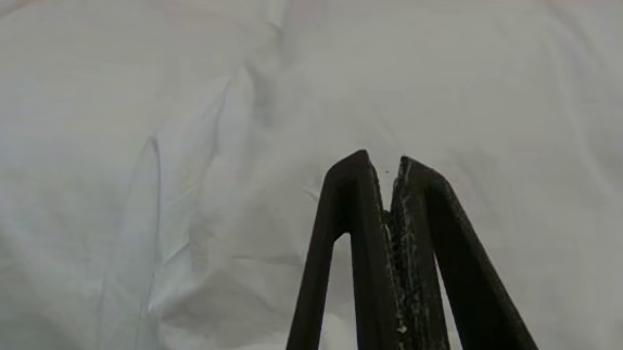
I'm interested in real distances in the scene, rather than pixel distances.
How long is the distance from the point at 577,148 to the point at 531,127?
2.6cm

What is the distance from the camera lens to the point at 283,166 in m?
0.341

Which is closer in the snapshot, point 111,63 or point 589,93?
point 589,93

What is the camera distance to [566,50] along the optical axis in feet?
1.260

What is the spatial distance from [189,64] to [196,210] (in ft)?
0.450

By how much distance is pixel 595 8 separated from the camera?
1.394 feet

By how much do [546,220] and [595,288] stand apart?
4.0 cm

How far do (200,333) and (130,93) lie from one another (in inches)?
6.45

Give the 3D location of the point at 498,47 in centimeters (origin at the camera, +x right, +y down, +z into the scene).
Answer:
(10.3, -7.0, 38.5)

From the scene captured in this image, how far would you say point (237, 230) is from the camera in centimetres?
33.8

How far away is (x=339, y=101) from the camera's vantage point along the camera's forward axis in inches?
13.92

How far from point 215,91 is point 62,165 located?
0.097 m

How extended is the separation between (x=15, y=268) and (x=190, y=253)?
0.364ft

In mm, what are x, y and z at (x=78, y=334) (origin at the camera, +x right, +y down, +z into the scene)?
(-127, 87, 384)

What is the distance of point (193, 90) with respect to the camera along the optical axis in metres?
0.429

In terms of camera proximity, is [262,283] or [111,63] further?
[111,63]

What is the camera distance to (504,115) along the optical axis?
353 millimetres

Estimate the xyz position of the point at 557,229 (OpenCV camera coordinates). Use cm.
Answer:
(12.0, 2.6, 33.4)

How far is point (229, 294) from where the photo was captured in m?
0.338

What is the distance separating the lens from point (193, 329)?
0.346 m

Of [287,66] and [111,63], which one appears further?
[111,63]
